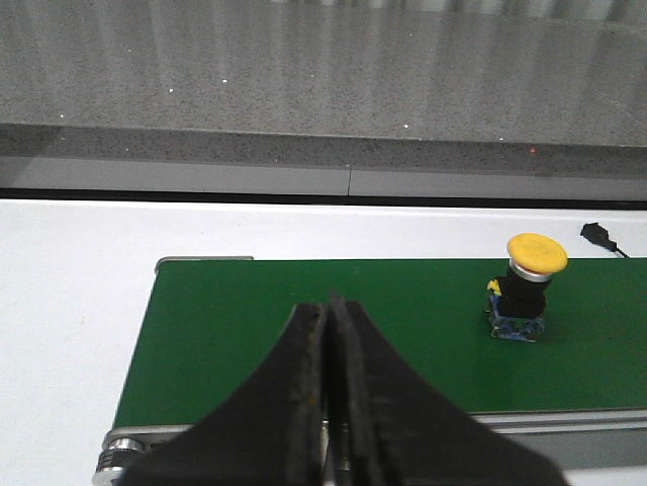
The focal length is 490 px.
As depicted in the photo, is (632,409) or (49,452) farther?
(49,452)

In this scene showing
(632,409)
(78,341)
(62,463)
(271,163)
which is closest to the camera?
(632,409)

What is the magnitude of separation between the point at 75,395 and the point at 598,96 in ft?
2.397

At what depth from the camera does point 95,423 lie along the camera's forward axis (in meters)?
0.365

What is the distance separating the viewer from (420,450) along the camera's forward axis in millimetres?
60

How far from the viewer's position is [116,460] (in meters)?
0.275

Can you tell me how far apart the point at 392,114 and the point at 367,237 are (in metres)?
0.161

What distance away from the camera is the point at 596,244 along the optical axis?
580mm

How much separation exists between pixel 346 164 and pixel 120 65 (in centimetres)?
36.3

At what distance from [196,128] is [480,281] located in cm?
34.3

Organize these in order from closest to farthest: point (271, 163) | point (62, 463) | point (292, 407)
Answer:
point (292, 407) < point (62, 463) < point (271, 163)

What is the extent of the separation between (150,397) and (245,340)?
71mm

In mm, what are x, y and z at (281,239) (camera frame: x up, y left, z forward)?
(-21, 48, 555)

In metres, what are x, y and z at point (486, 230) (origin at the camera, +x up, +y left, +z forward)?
(-0.012, -0.193, 0.591)

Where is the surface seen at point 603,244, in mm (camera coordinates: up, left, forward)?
(-27, -321, 576)

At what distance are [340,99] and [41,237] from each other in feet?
1.259

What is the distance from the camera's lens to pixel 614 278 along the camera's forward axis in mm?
423

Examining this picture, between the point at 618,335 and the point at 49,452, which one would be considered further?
the point at 618,335

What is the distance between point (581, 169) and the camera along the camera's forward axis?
601 mm

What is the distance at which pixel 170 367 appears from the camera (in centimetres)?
32.9

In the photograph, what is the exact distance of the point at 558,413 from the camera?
317 mm

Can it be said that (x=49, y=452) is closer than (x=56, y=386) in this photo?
Yes

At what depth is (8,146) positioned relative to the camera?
0.553 meters
